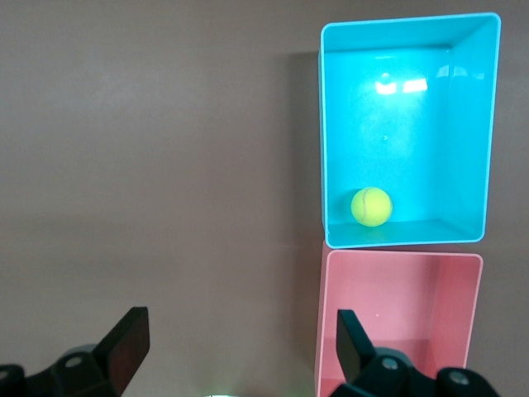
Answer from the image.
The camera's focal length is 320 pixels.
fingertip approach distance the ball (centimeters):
33
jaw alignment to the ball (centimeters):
right 18, up 1
